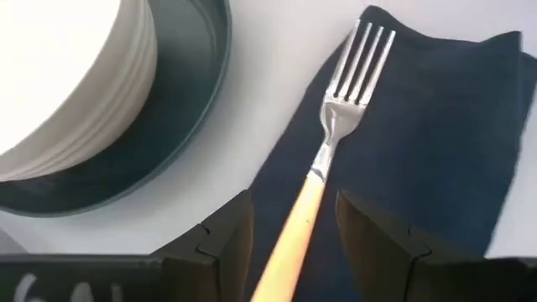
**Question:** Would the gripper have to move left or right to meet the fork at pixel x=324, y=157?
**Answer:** right

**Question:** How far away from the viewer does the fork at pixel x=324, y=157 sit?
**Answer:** 0.148 meters

